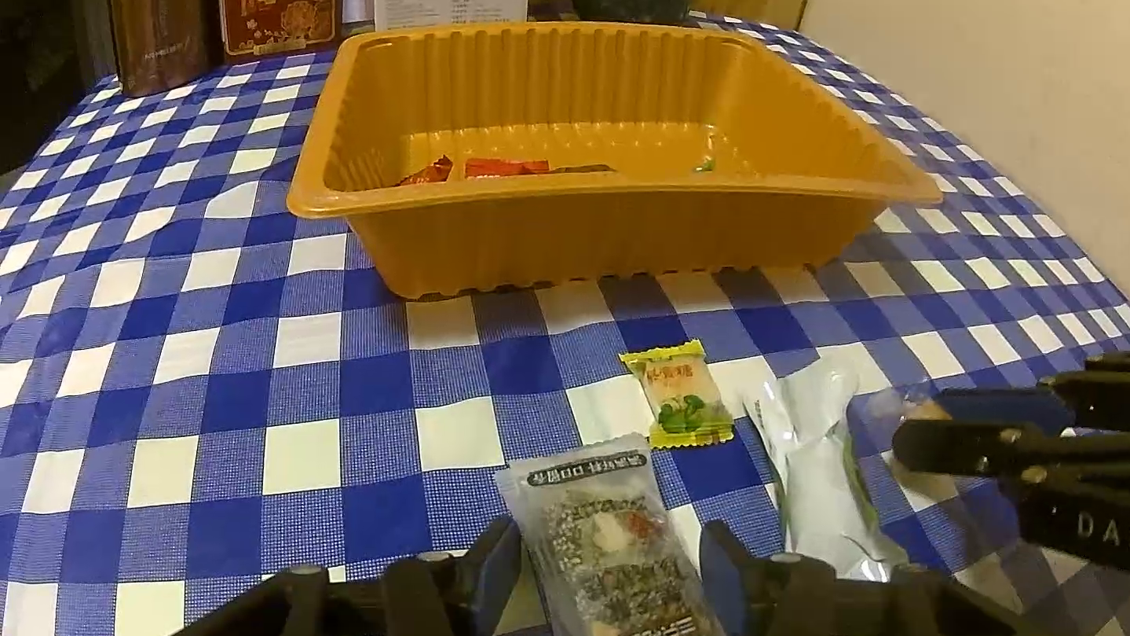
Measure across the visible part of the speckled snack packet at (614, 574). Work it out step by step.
Physical span: about 3.9 cm
Edge pixels: (545, 599), (683, 551)
Span in the image = sqrt((683 - 545)^2 + (599 - 551)^2) = 146 px
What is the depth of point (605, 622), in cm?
13.9
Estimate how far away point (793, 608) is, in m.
0.08
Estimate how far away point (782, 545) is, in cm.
18.1
